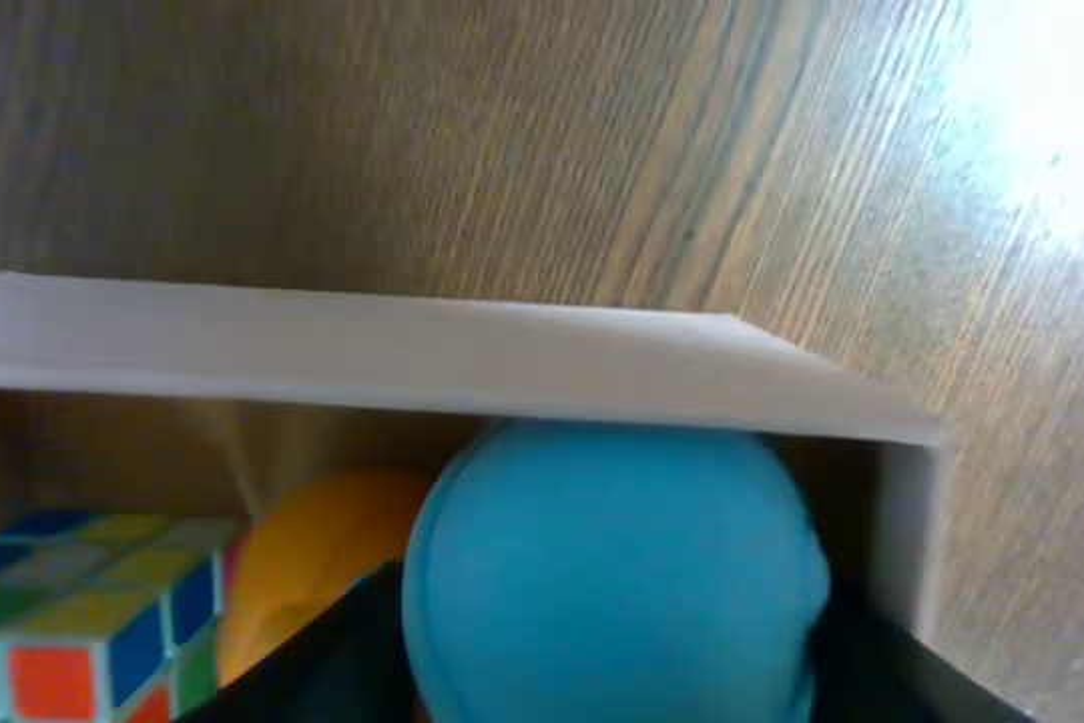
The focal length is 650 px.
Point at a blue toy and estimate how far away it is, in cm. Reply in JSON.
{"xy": [617, 583], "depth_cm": 7.3}
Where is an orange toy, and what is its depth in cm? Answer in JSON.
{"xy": [332, 533], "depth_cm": 13.1}
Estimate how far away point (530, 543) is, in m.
0.074
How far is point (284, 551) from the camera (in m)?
0.130
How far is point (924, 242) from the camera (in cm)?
16.9
